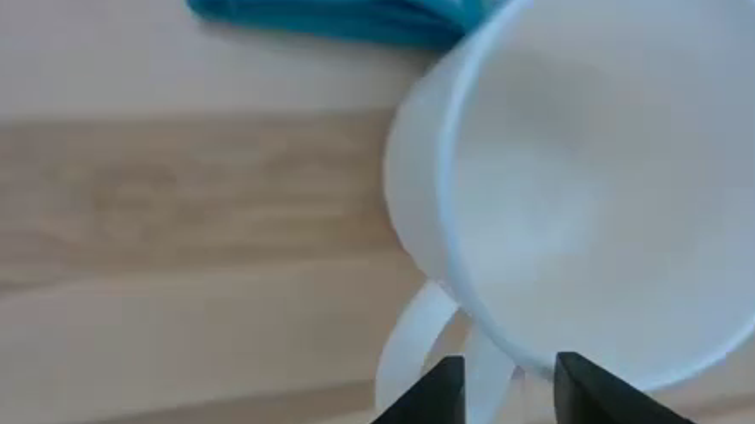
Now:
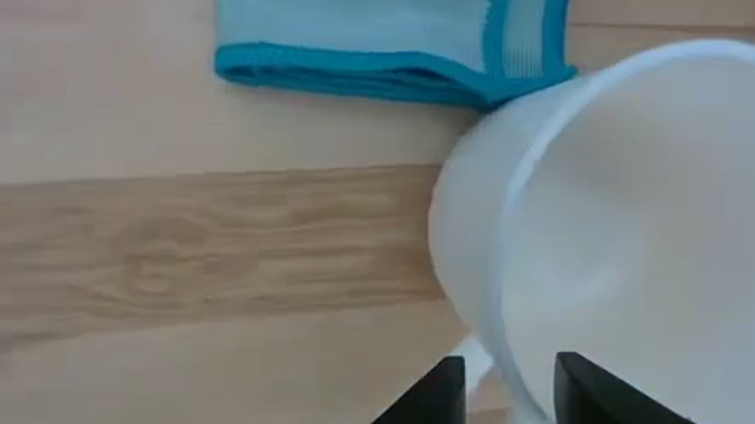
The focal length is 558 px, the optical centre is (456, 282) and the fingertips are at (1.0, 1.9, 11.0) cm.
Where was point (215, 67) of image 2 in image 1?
out of view
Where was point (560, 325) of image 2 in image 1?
[520, 277]
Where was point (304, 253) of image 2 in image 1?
[270, 199]
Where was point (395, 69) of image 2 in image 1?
out of view
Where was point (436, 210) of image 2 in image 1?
[390, 159]
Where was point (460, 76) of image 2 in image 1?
[435, 6]
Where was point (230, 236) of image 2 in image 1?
[200, 181]
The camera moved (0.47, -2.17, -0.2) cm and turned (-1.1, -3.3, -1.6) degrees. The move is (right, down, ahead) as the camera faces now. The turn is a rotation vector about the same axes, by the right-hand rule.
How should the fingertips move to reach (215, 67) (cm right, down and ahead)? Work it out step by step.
In image 1: out of view, so can't triangulate
Depth ≈ 15.4 cm
Right of the camera = (x − centre x) × depth / focal length = (215 − 456) × 15.4 / 558 = -6.7 cm
Down from the camera = (y − centre y) × depth / focal length = (67 − 282) × 15.4 / 558 = -5.9 cm
From the fingertips = (right, down, depth) − fingertips = (-6.7, -5.9, 15.4) − (1.0, 1.9, 11.0) = (-7.7, -7.8, 4.4) cm
Between the fingers? no
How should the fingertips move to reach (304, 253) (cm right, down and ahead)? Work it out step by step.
In image 1: (270, 199)
Lens distortion: small
With the camera's turn undone = (270, 199) rotated by (1.1, 3.3, 1.6) degrees = (307, 185)
Shift in y = 185 − 253 = -68 px
Pixels from centre = 185 − 282 = -97 px
Depth = (focal length × move down − pixels from centre × move ahead) / shift = (558 × (-2.17) − (-97) × (-0.2)) / (-68) = (-1210.86 − 19.4) / (-68) = -1230.26 / (-68) = 18.1 cm
Right of the camera = (x − centre x) × depth / focal length = (304 − 456) × 18.1 / 558 = -4.9 cm
Down from the camera = (y − centre y) × depth / focal length = (253 − 282) × 18.1 / 558 = -0.9 cm
From the fingertips = (right, down, depth) − fingertips = (-4.9, -0.9, 18.1) − (1.0, 1.9, 11.0) = (-5.9, -2.8, 7.1) cm
Between the fingers? no
